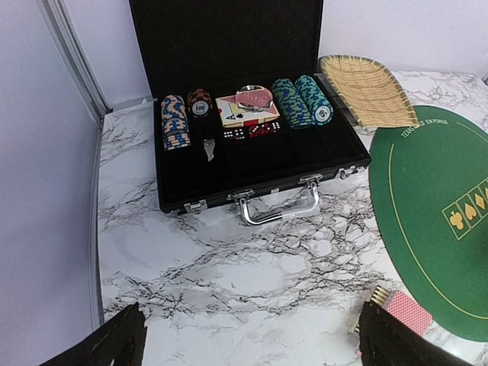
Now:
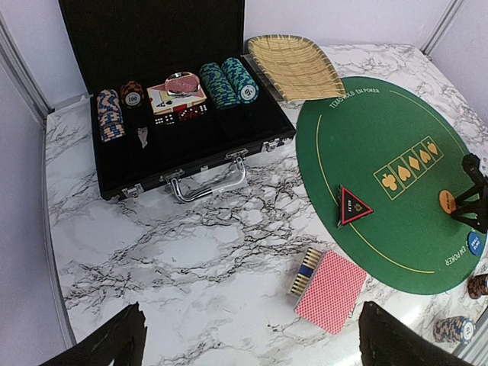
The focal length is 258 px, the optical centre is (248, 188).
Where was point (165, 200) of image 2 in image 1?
[230, 220]
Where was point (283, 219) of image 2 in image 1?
[352, 252]
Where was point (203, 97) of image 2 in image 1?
[276, 114]
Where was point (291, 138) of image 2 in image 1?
[365, 166]
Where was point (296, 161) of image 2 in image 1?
[368, 191]
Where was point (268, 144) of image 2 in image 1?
[343, 171]
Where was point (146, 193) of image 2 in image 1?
[208, 210]
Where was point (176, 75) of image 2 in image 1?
[248, 87]
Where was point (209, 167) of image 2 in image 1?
[280, 189]
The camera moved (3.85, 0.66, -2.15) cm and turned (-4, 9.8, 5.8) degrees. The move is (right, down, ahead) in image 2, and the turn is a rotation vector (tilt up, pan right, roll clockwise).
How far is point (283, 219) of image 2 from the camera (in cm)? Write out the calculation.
In image 1: (352, 252)
Lens distortion: too large to triangulate
Depth ≈ 35.3 cm
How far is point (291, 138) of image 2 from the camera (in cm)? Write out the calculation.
In image 1: (365, 166)
Lens distortion: too large to triangulate
Depth ≈ 39.8 cm
